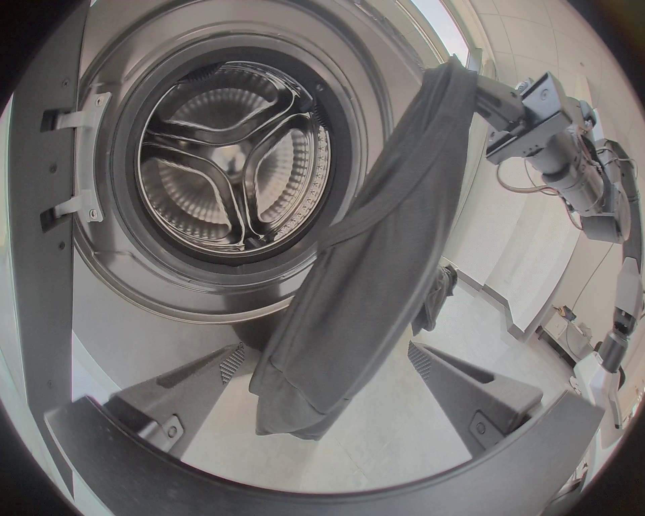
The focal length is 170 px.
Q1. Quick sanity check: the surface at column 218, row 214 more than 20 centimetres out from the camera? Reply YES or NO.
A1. YES

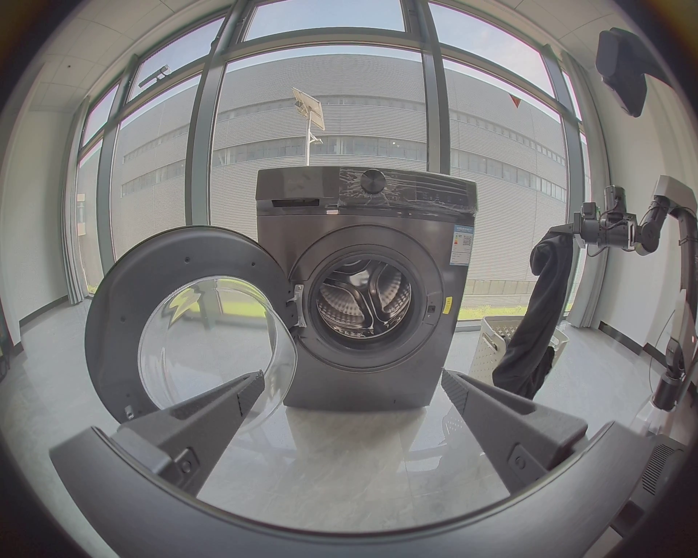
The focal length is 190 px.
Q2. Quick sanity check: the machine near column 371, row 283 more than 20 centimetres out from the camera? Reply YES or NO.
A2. YES

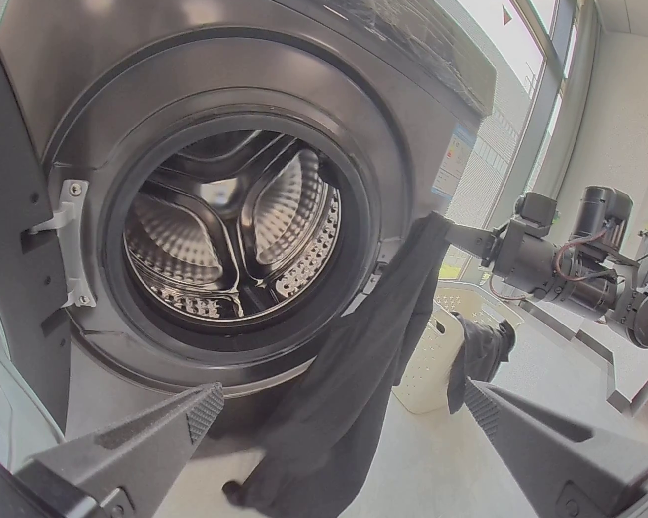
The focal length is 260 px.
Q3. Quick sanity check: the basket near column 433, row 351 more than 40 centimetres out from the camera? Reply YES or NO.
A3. YES

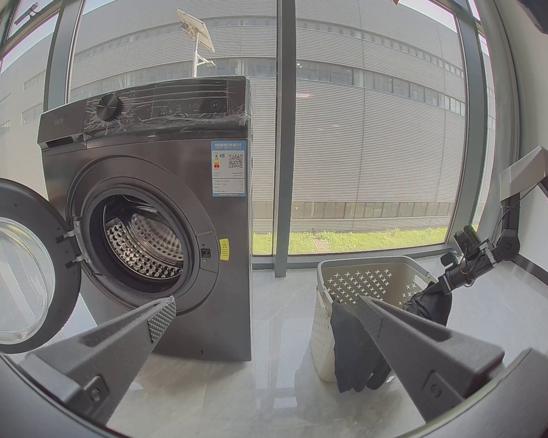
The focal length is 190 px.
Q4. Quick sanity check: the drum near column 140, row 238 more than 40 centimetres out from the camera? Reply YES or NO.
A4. YES

